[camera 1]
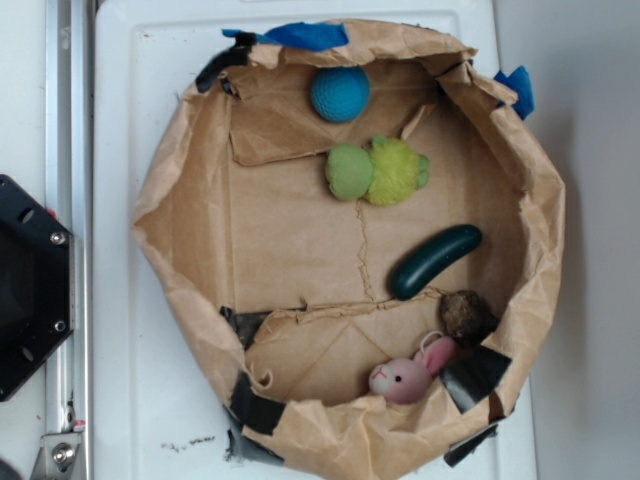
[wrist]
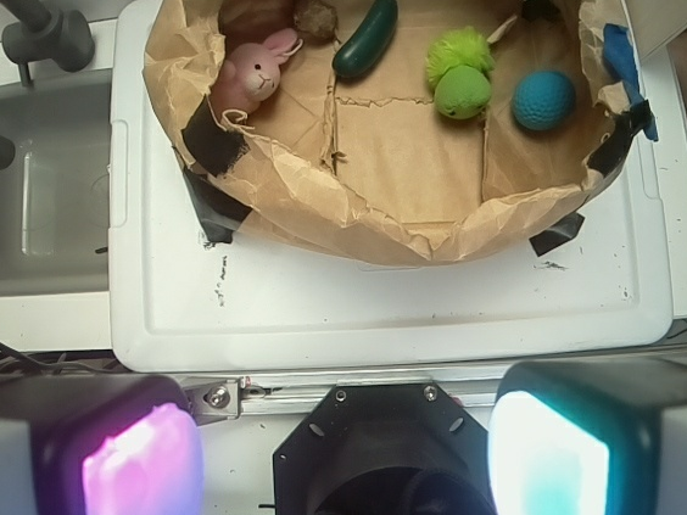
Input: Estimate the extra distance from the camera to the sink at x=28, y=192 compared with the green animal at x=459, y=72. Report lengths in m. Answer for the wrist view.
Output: 0.097 meters.
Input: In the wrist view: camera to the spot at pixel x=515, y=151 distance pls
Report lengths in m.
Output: 0.291 meters.
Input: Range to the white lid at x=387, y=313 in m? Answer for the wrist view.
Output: 0.296 meters.
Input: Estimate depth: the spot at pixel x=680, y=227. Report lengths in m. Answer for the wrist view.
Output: 0.300 meters.
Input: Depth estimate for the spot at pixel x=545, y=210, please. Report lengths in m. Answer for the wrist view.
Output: 0.177 meters.
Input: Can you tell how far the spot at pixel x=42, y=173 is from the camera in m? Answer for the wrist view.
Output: 0.361 meters.
